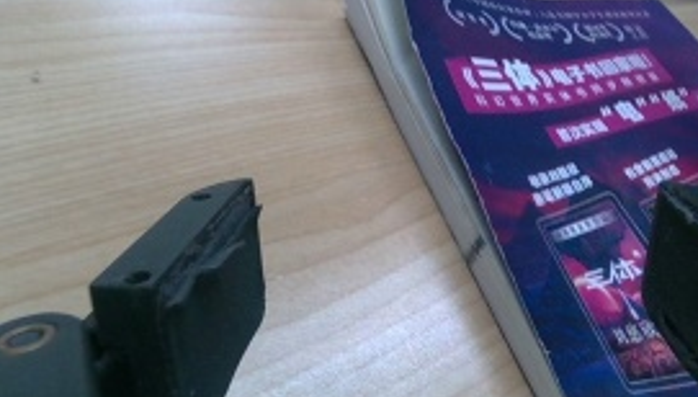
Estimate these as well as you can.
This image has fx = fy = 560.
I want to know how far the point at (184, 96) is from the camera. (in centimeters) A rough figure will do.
roughly 20 cm

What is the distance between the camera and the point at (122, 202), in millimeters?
roughly 168 mm

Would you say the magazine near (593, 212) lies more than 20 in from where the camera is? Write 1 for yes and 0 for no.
0

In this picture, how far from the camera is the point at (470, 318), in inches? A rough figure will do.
roughly 6 in

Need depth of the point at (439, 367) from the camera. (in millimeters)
roughly 149 mm

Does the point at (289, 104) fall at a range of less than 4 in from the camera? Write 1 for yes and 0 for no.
0

